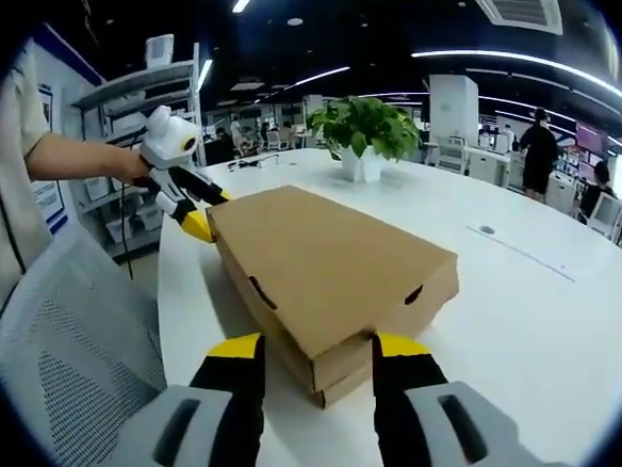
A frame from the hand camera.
How far is the potted plant at (364,130) located from the point at (285,105)? Roughly is fine.
Answer:
Somewhere around 6.4 metres.
How far is the point at (291,83) located from the point at (258,187)? Roughly is fine.
Answer:
Somewhere around 6.1 metres.
How far is the point at (305,324) located from the point at (422,97)? Roughly is fine.
Answer:
Somewhere around 6.4 metres.
How far is the point at (443,153) located from the point at (359,334)? Roughly is fine.
Answer:
Somewhere around 3.5 metres.
Distance of the potted plant at (364,130) from the lens? Roughly is fine.
Answer:
The camera is 0.6 metres from the potted plant at (364,130).
